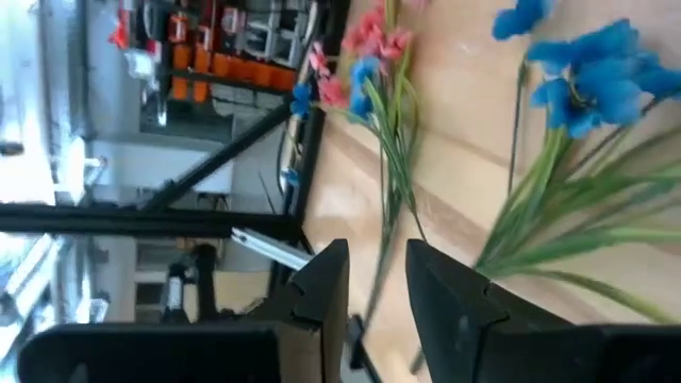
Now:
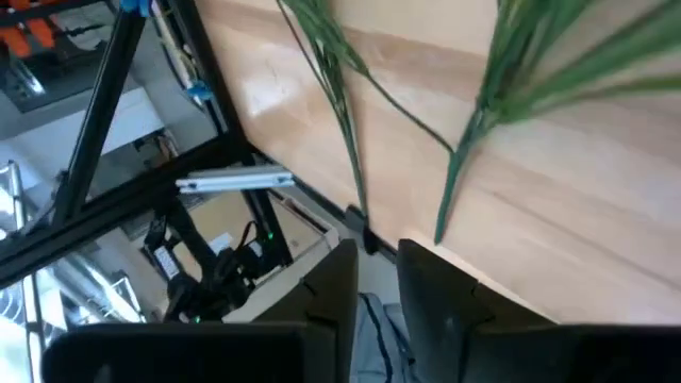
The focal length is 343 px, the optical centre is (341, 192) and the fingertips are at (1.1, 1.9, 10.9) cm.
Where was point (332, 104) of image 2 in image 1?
[382, 226]
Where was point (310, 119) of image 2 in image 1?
[361, 233]
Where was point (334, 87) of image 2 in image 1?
[390, 215]
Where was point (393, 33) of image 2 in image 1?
[444, 200]
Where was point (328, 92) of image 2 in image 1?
[384, 217]
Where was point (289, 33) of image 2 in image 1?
[379, 171]
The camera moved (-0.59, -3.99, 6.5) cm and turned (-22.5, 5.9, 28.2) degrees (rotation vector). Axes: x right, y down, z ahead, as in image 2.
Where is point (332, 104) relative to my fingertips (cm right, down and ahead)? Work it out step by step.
Same point in image 1: (382, 226)
Lens distortion: small
Without the rotation = (382, 226) rotated by (22.5, -5.9, -28.2) degrees = (326, 78)
Shift in y = 78 - 104 = -26 px
Pixels from centre = 78 - 192 = -114 px
Depth = (focal length × move down - pixels from centre × move ahead) / shift = (343 × (-3.99) - (-114) × 6.5) / (-26) = (-1368.57 - (-741)) / (-26) = -627.57 / (-26) = 24.1 cm
Right of the camera = (x - centre x) × depth / focal length = (332 - 341) × 24.1 / 343 = -0.6 cm
Down from the camera = (y - centre y) × depth / focal length = (104 - 192) × 24.1 / 343 = -6.2 cm
From the fingertips = (right, down, depth) - fingertips = (-0.6, -6.2, 24.1) - (1.1, 1.9, 10.9) = (-1.7, -8.1, 13.2) cm
If I closed now, would that point be between the fingertips? no
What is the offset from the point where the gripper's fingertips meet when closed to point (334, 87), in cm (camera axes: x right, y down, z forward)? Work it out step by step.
Same point in image 1: (390, 215)
Lens distortion: small
Without the rotation = (390, 215) rotated by (22.5, -5.9, -28.2) degrees = (328, 63)
Shift in y = 63 - 87 = -24 px
Pixels from centre = 63 - 192 = -129 px
Depth = (focal length × move down - pixels from centre × move ahead) / shift = (343 × (-3.99) - (-129) × 6.5) / (-24) = (-1368.57 - (-838.5)) / (-24) = -530.07 / (-24) = 22.1 cm
Right of the camera = (x - centre x) × depth / focal length = (334 - 341) × 22.1 / 343 = -0.5 cm
Down from the camera = (y - centre y) × depth / focal length = (87 - 192) × 22.1 / 343 = -6.8 cm
From the fingertips = (right, down, depth) - fingertips = (-0.5, -6.8, 22.1) - (1.1, 1.9, 10.9) = (-1.6, -8.7, 11.2) cm
If I closed now, would that point be between the fingertips? no
